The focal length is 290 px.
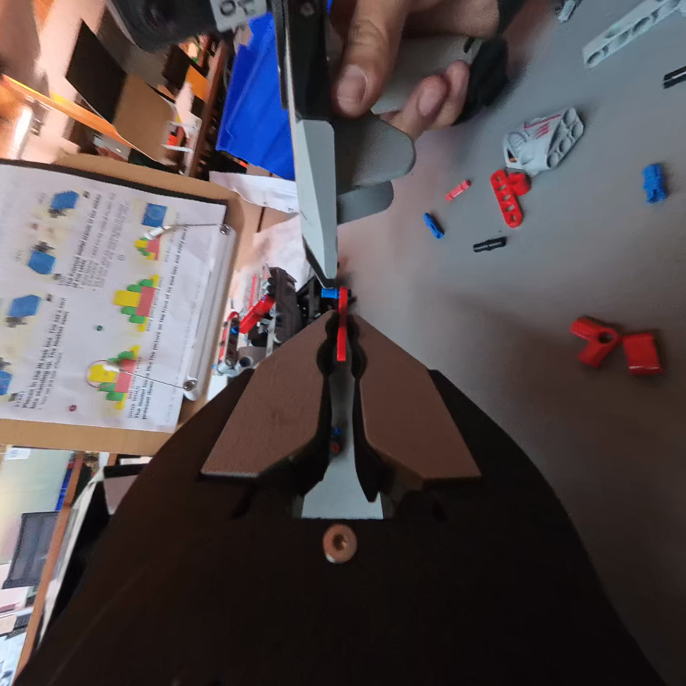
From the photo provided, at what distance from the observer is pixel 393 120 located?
6.31 inches

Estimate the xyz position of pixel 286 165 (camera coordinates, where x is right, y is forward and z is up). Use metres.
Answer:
(-0.078, 0.394, 0.242)

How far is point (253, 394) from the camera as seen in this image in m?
0.085

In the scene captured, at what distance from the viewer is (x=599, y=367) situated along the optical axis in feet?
0.380

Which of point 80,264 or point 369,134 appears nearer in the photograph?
point 369,134

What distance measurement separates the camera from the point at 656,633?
91 mm

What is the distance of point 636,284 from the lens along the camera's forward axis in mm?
113

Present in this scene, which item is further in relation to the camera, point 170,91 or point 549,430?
point 170,91

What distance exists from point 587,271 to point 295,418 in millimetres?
139

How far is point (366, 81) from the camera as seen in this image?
4.91 inches

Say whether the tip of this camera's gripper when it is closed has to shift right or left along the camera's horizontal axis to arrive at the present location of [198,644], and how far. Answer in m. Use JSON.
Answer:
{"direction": "left", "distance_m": 0.020}

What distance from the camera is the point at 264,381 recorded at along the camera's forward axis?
9.0 cm

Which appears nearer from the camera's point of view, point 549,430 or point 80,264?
point 549,430

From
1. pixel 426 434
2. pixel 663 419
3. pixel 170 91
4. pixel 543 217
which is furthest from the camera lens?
pixel 170 91

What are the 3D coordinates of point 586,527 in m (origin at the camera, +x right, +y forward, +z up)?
(0.092, 0.108, -0.070)

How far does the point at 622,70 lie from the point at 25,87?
23.282 ft

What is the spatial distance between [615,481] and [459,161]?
0.196 meters

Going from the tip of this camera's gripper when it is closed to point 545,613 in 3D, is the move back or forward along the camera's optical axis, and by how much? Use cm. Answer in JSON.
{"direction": "back", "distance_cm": 11.0}

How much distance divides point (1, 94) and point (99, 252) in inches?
293.79

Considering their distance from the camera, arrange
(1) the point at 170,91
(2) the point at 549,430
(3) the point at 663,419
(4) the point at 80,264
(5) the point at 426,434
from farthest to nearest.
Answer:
(1) the point at 170,91 → (4) the point at 80,264 → (2) the point at 549,430 → (3) the point at 663,419 → (5) the point at 426,434

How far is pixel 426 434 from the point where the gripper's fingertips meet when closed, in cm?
9.0

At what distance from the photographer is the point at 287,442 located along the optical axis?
72 millimetres

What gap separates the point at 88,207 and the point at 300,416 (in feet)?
1.416

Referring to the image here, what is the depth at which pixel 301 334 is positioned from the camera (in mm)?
113

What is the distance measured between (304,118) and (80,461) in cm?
219.7

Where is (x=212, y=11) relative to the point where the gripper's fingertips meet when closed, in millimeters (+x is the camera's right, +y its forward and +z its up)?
(-69, 1, 161)

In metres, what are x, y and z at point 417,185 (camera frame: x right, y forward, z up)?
(0.057, 0.220, 0.120)
